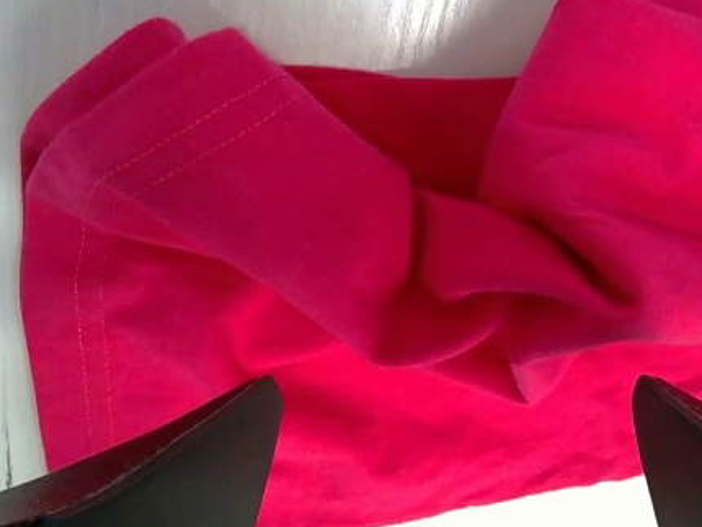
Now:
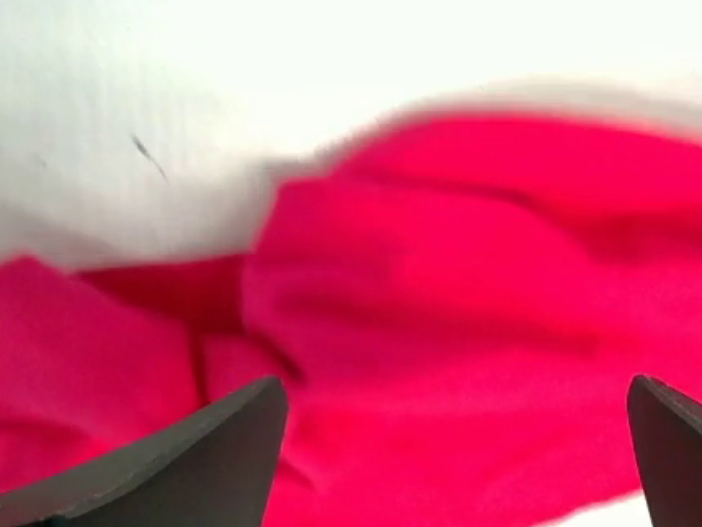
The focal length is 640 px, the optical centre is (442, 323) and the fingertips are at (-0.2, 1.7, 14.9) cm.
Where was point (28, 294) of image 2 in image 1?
[232, 88]
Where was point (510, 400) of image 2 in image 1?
out of view
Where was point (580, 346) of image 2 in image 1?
out of view
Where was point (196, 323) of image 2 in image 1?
[419, 178]
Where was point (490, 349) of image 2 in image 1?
out of view
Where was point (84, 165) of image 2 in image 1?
out of view
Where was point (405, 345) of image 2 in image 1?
[671, 245]
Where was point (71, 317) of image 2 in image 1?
[289, 134]
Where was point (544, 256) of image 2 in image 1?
out of view
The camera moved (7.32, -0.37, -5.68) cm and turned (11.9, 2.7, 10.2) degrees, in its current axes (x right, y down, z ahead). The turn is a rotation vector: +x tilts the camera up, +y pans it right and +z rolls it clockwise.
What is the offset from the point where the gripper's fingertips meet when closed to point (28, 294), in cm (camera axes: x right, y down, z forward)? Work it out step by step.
Same point in image 1: (232, 88)
Lens distortion: small
With the camera's turn undone = (232, 88) rotated by (-11.9, -2.7, -10.2) degrees = (183, 268)
Parallax in x = 183 - 28 = 155 px
Pixels from centre = 183 - 442 = -259 px
Depth = (focal length · move right - pixels from centre · move ahead) / parallax = (640 · 7.32 - (-259) · (-5.68)) / 155 = (4684.8 - 1471.12) / 155 = 3213.68 / 155 = 20.7 cm
Right of the camera = (x - centre x) · depth / focal length = (28 - 442) · 20.7 / 640 = -13.4 cm
Down from the camera = (y - centre y) · depth / focal length = (294 - 323) · 20.7 / 640 = -0.9 cm
Offset = (right, down, depth) - fingertips = (-13.4, -0.9, 20.7) - (-0.2, 1.7, 14.9) = (-13.2, -2.6, 5.8) cm
Between the fingers? no
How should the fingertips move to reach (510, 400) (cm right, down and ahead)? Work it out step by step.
Same point in image 1: out of view, so can't triangulate
Depth ≈ 27.1 cm
Right of the camera = (x - centre x) · depth / focal length = (510 - 442) · 27.1 / 640 = 2.9 cm
Down from the camera = (y - centre y) · depth / focal length = (400 - 323) · 27.1 / 640 = 3.3 cm
Offset = (right, down, depth) - fingertips = (2.9, 3.3, 27.1) - (-0.2, 1.7, 14.9) = (3.1, 1.6, 12.2) cm
Between the fingers? no
